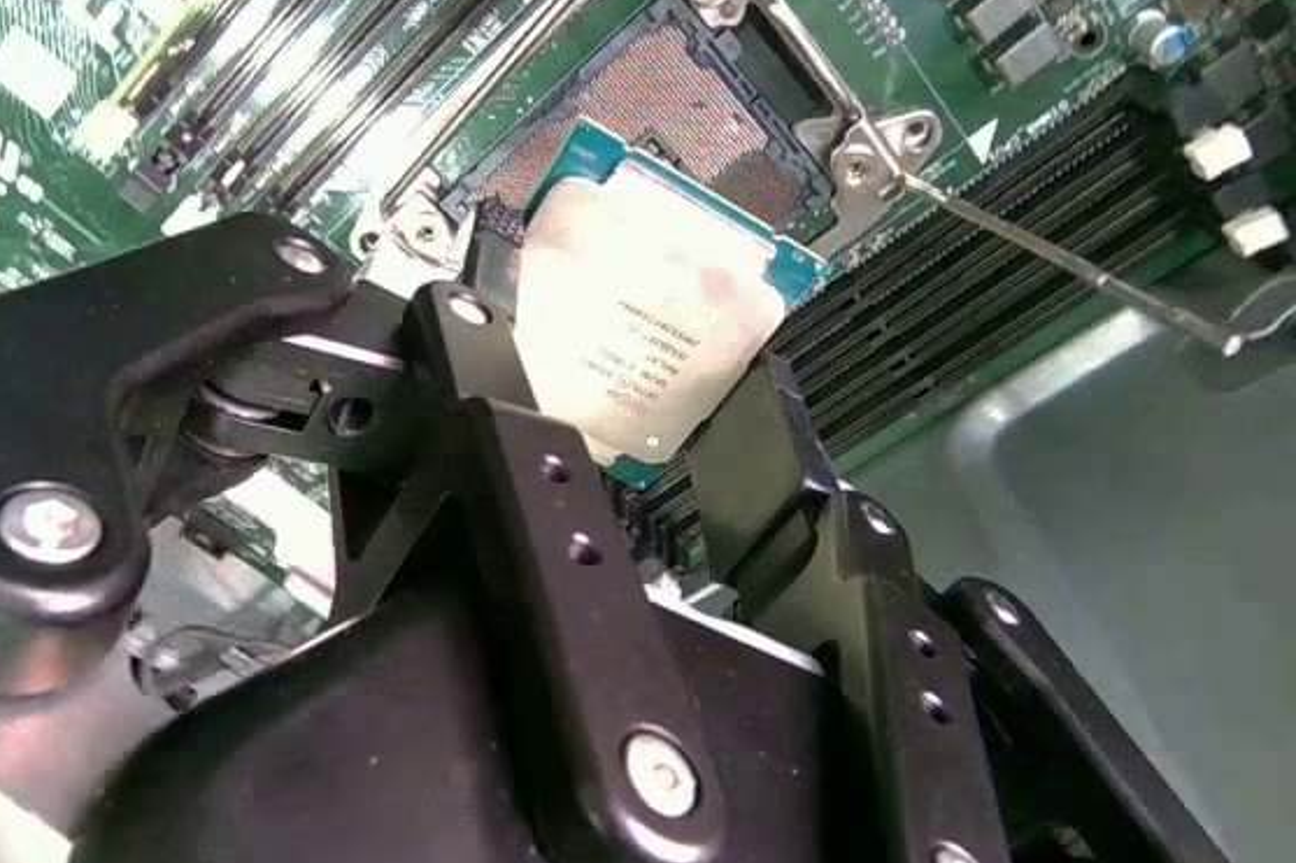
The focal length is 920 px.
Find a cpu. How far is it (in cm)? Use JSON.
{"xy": [654, 324], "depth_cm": 14.6}
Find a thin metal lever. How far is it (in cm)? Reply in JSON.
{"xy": [1073, 264], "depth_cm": 13.7}
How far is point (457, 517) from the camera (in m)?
0.090
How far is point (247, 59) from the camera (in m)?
0.166
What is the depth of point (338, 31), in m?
0.163
